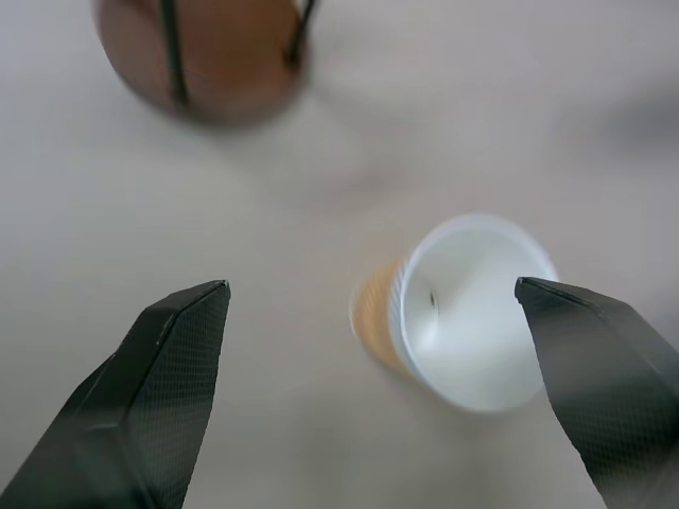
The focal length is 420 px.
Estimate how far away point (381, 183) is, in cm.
24.6
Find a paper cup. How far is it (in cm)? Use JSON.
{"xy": [439, 315], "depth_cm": 23.8}
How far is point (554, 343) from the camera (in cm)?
8.6
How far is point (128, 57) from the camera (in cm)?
20.6
